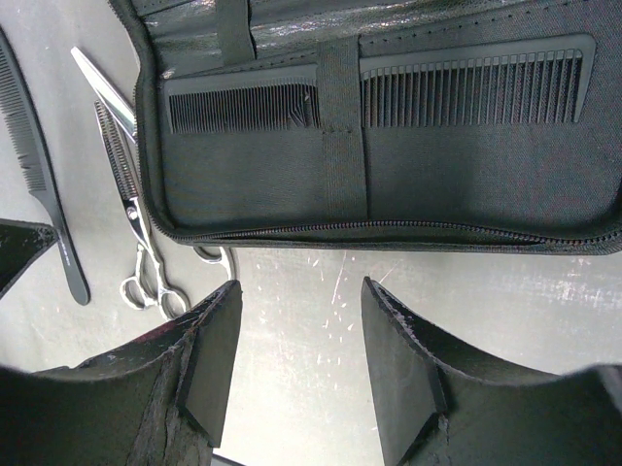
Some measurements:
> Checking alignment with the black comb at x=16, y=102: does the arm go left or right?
Left
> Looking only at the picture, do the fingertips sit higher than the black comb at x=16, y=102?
No
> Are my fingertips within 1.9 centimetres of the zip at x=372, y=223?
No
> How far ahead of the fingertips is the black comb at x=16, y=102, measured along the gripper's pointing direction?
6.4 inches
